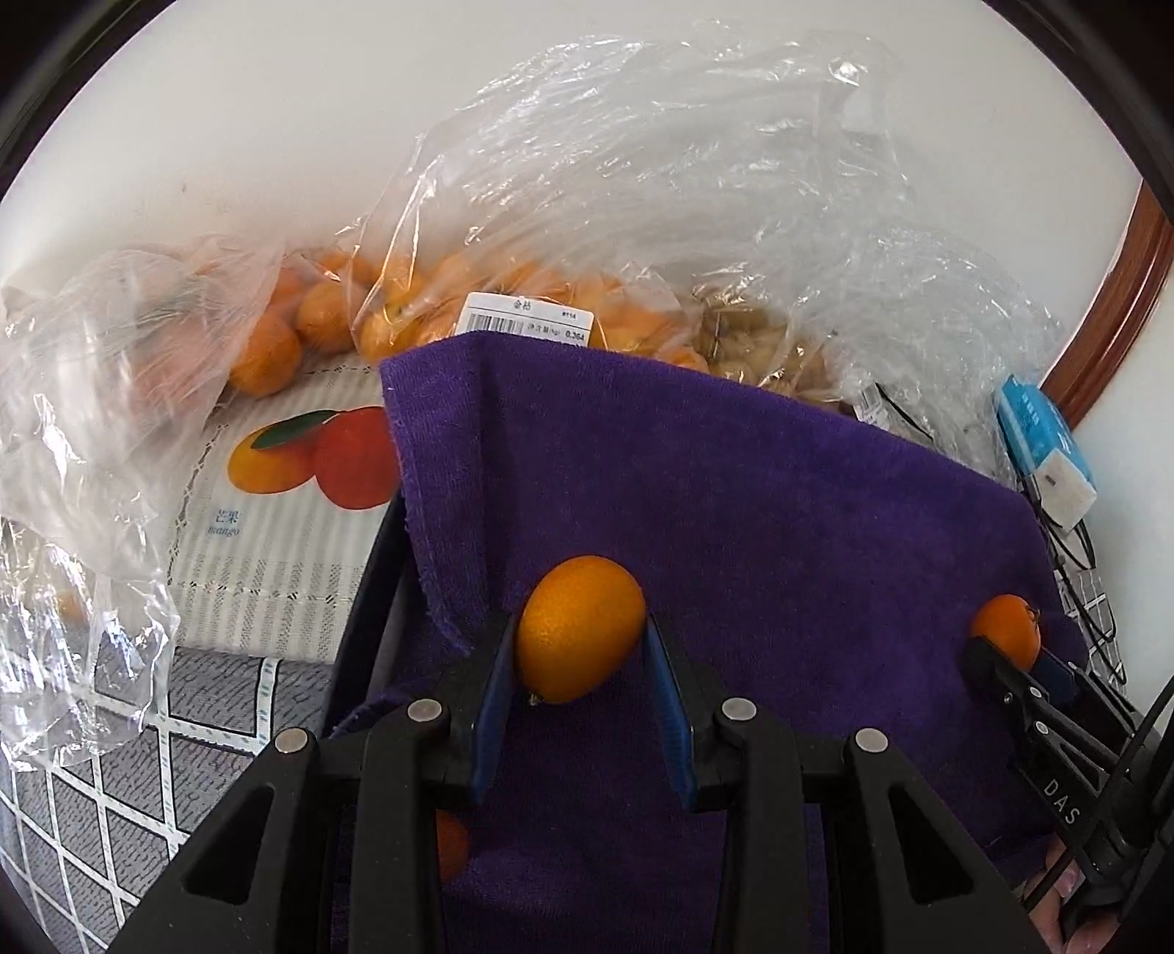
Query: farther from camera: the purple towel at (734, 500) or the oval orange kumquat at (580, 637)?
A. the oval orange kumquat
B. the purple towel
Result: B.
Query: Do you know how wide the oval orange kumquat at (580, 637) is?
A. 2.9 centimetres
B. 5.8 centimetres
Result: A.
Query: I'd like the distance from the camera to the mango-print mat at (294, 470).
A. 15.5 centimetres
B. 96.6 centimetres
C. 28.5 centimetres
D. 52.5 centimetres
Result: A.
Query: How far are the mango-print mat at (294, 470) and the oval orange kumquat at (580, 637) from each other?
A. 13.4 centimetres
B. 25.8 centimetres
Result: A.
